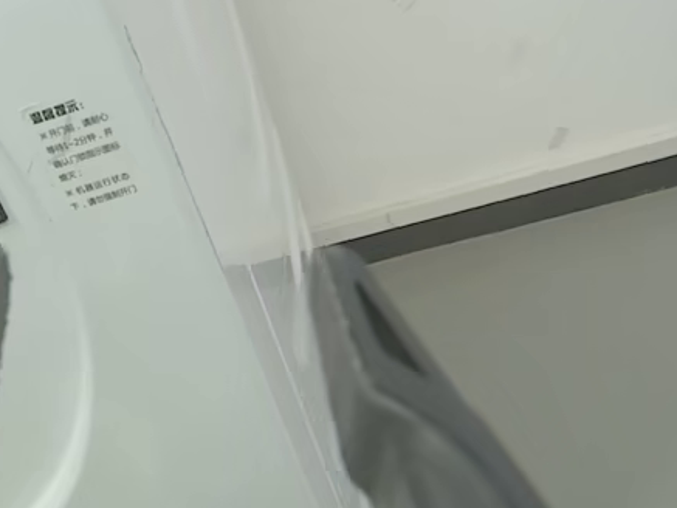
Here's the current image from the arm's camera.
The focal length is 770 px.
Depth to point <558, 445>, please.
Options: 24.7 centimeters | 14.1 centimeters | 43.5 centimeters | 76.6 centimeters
76.6 centimeters
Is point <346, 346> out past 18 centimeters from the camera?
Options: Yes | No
No
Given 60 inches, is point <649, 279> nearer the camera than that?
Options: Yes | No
Yes
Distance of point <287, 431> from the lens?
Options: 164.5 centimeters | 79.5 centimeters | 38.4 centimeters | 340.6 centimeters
38.4 centimeters
